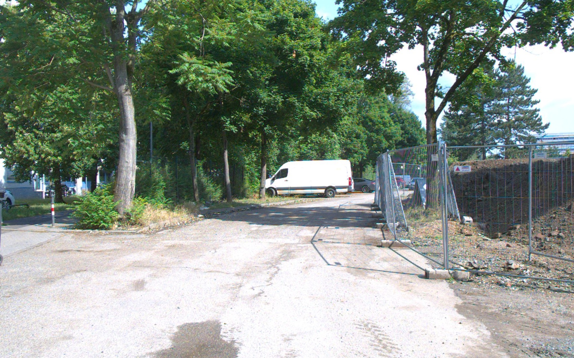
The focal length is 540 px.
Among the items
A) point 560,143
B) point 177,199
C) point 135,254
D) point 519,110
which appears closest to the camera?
point 560,143

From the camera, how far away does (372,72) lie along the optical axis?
1978 cm

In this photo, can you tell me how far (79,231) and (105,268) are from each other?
5991 mm

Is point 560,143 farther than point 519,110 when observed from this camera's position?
No

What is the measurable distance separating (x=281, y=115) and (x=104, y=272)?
19.6m

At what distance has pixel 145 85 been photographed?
17959 millimetres

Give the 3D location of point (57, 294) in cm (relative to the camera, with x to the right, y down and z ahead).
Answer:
(-305, 147, 711)

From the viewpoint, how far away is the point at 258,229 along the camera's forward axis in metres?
15.2

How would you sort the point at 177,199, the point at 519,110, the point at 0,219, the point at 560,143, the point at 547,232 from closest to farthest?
the point at 560,143
the point at 0,219
the point at 547,232
the point at 177,199
the point at 519,110

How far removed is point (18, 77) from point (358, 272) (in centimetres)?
1109

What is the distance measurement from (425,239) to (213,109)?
15.3 m

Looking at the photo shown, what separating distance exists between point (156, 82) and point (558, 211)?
13662 millimetres

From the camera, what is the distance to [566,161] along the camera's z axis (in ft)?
45.9

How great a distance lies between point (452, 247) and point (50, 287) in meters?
7.60

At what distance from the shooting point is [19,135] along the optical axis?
2880cm

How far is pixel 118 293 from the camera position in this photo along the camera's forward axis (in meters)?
7.13

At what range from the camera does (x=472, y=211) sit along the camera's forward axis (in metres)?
17.2

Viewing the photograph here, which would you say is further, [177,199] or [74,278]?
[177,199]

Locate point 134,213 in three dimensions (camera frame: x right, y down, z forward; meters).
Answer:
(-4.36, 0.96, 15.31)

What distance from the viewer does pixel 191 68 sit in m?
16.8

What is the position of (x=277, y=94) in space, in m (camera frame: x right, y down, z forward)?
(-0.48, -4.01, 26.53)

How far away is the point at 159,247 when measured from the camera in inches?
456

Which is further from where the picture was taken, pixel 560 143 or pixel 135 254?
pixel 135 254
